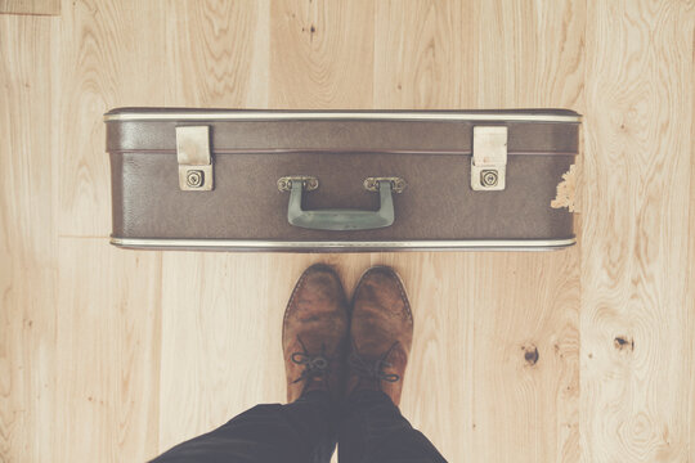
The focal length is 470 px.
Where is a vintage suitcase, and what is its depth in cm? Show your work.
Position in the image: (340, 178)
Opposite edges: (112, 178), (560, 178)
Span in the image = 560 - 112 = 448 px
Real span ≈ 55.8 cm
Depth = focal length × real span / span in the image = 470 × 55.8 / 448 = 58.5 cm
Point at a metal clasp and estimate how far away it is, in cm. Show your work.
Position in the image: (194, 158)
Opposite edges: (191, 126), (197, 190)
Span in the image = √((197 - 191)² + (190 - 126)²) = 64 px
Real span ≈ 7.9 cm
Depth = focal length × real span / span in the image = 470 × 7.9 / 64 = 58.0 cm
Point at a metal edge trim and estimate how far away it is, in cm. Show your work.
Position in the image: (332, 116)
Opposite edges: (104, 116), (579, 116)
Span in the image = 579 - 104 = 475 px
Real span ≈ 57.7 cm
Depth = focal length × real span / span in the image = 470 × 57.7 / 475 = 57.1 cm
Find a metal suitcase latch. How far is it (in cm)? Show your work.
Position in the image: (489, 158)
Opposite edges: (487, 190), (491, 126)
Span in the image = √((491 - 487)² + (190 - 126)²) = 64 px
Real span ≈ 7.9 cm
Depth = focal length × real span / span in the image = 470 × 7.9 / 64 = 58.0 cm
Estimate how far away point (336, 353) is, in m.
0.806
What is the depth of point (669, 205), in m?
0.790
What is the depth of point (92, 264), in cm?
80.4
